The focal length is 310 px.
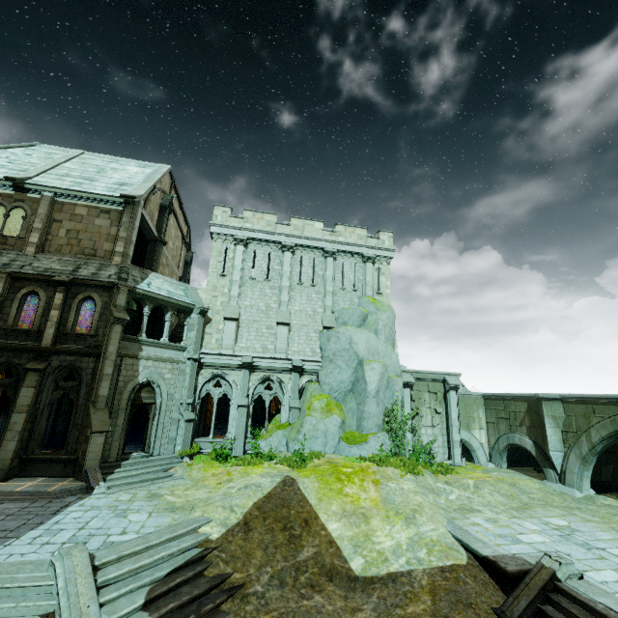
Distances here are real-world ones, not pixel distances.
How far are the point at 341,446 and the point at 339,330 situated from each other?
695 centimetres

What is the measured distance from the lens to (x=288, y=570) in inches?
356

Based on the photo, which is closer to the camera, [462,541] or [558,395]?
[462,541]

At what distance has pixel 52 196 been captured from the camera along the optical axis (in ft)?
57.5

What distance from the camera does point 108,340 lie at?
49.4 feet

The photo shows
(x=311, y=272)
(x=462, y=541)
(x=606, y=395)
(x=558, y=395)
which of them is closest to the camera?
(x=462, y=541)

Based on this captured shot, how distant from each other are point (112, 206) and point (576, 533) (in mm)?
26449

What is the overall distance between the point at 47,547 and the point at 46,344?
9550mm

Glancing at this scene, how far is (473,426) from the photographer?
22000 mm

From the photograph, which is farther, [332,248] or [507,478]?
[332,248]

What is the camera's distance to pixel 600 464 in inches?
639

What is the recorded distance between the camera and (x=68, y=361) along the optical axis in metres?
14.6

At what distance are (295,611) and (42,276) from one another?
17.6m

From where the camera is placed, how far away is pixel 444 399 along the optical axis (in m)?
21.7

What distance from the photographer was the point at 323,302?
22.2 metres

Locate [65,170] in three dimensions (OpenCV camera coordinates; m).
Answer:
(-15.57, -8.85, 19.73)

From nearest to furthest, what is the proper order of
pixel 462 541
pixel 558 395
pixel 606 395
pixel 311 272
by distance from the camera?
pixel 462 541 < pixel 606 395 < pixel 558 395 < pixel 311 272

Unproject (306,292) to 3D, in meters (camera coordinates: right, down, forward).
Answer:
(-0.17, -1.22, 22.27)

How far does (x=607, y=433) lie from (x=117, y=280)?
83.2 feet

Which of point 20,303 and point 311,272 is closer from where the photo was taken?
point 20,303

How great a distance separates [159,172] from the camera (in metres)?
22.3

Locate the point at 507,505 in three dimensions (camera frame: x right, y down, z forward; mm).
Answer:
(8805, 8719, 13711)

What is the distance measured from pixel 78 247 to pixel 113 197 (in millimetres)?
3525
